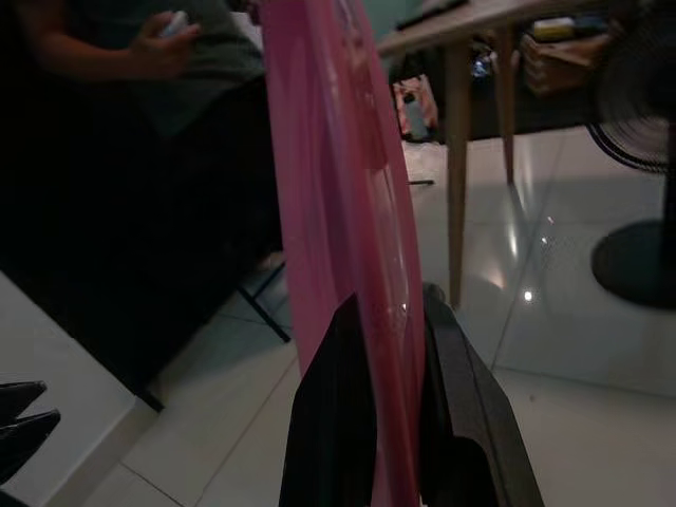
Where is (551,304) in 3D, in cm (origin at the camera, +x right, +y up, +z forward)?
(52.4, -13.9, 102.9)

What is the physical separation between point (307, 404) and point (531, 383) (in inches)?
37.49

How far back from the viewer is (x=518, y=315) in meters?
1.045

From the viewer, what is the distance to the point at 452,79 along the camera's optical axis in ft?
2.674

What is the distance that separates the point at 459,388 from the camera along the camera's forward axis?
0.070 m

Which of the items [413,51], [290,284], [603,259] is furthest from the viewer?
[603,259]

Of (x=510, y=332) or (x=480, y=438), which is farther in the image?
(x=510, y=332)

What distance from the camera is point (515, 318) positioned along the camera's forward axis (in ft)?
3.404

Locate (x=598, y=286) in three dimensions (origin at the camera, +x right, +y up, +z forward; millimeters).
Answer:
(631, -96, 1021)

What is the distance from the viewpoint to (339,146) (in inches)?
2.63

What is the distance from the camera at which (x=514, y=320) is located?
1.036 metres

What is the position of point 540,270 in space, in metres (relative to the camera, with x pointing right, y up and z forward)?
(0.547, -0.064, 1.135)

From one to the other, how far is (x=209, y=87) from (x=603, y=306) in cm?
100.0

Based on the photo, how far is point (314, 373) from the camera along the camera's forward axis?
2.88 inches

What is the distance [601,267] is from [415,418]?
46.06 inches

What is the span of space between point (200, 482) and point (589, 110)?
1213mm

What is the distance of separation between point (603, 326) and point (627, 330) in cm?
4.3

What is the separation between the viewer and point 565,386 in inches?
33.93

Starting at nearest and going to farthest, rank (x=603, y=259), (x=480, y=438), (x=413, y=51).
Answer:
(x=480, y=438), (x=413, y=51), (x=603, y=259)

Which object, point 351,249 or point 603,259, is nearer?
point 351,249

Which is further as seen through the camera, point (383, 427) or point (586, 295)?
point (586, 295)

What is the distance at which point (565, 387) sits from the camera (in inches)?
33.93
